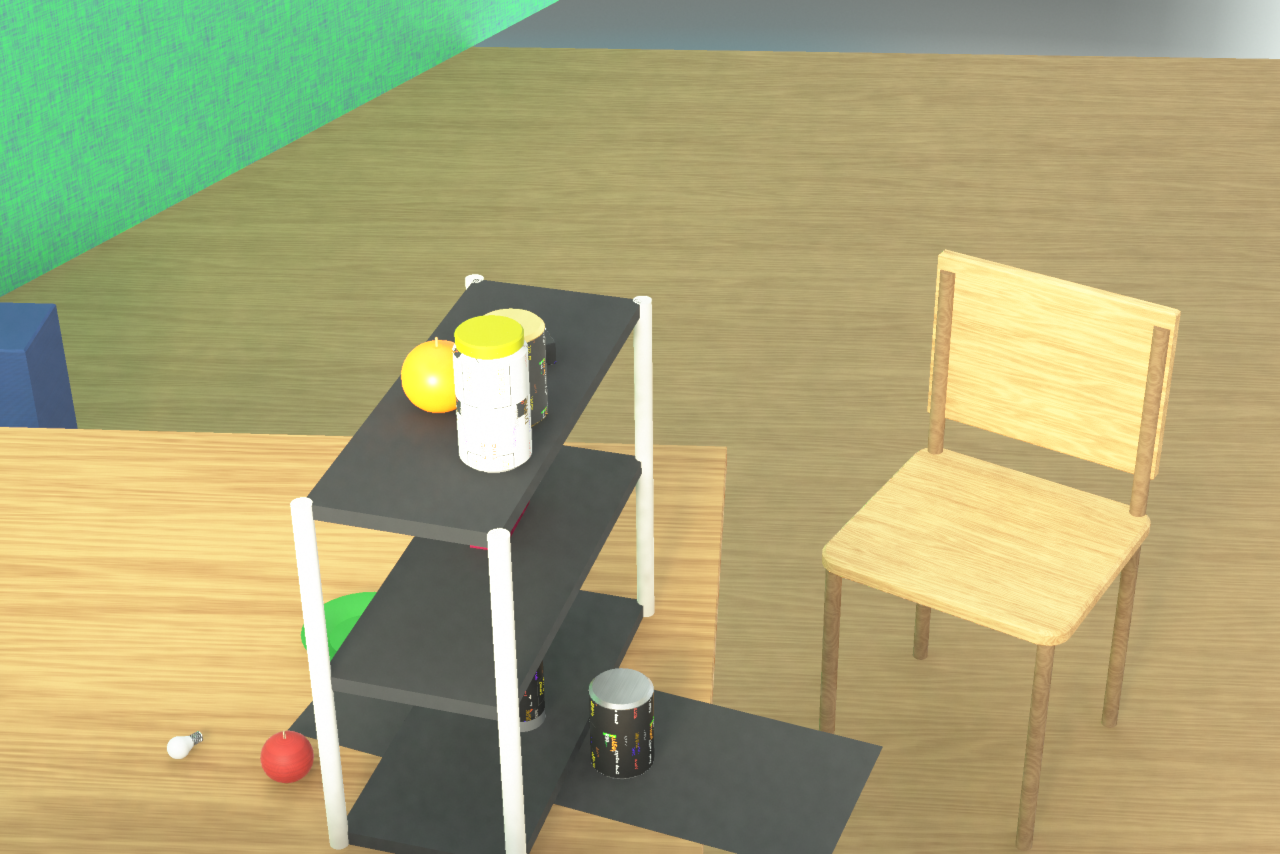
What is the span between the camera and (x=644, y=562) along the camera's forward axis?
8.728 ft

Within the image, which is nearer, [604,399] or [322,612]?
[322,612]

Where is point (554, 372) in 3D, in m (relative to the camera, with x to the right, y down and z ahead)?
(-0.094, -0.060, 2.335)

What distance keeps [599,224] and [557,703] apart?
3.215m

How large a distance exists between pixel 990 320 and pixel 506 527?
169.5 centimetres

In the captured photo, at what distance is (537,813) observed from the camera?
2.364 meters

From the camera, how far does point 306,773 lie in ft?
7.964

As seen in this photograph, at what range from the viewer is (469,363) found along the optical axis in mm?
2095

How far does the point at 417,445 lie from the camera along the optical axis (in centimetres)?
220.8

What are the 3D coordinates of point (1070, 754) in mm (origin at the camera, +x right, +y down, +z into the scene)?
(768, 584, 3774)

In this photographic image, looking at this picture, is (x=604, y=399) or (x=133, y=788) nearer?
(x=133, y=788)

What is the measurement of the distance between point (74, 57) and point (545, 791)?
11.328ft

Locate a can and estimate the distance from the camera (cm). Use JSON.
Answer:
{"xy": [621, 723], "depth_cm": 239.0}

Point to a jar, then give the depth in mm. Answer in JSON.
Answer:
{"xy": [492, 393], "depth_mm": 2106}

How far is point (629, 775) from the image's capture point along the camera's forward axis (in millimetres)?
2431

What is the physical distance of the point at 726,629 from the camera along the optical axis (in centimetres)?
410.0

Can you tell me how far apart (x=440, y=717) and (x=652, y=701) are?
27.2cm

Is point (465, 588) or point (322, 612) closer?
point (322, 612)

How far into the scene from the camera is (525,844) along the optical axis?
227.4 cm
